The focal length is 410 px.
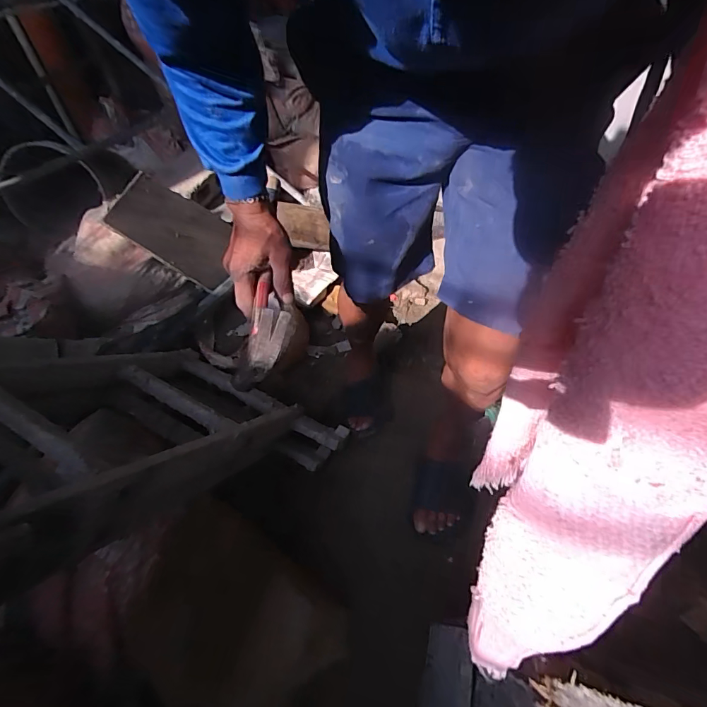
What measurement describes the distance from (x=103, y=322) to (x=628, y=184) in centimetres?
125.8

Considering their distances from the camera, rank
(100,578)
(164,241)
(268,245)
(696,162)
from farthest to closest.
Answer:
(164,241)
(100,578)
(268,245)
(696,162)

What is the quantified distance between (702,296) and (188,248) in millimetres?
1356

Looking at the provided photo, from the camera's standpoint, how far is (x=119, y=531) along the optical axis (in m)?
0.611

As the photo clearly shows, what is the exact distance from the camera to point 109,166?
150.1 cm

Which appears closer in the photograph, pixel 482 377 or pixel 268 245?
pixel 482 377

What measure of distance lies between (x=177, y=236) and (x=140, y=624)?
99.1cm

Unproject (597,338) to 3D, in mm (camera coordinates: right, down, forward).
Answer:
(62, -4, 103)

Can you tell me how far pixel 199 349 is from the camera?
1.183 m

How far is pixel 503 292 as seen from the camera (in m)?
0.423

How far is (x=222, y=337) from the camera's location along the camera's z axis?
1.224m

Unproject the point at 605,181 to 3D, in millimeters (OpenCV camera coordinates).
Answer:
(70, -48, 110)

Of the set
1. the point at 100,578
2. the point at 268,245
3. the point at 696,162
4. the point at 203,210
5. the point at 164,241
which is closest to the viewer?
the point at 696,162

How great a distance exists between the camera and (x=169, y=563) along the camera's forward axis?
78.3cm

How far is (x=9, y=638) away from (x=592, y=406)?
3.099 feet

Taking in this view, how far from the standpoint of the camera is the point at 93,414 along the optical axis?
940 millimetres

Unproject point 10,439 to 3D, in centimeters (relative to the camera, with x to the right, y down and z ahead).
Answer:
(-66.7, 16.4, 82.4)

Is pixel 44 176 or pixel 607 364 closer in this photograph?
pixel 607 364

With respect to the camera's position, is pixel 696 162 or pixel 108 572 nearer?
pixel 696 162

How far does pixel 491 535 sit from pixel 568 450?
0.231 ft

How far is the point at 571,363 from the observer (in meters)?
0.114

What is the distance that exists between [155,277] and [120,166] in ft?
2.296

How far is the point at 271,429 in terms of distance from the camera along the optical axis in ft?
3.168
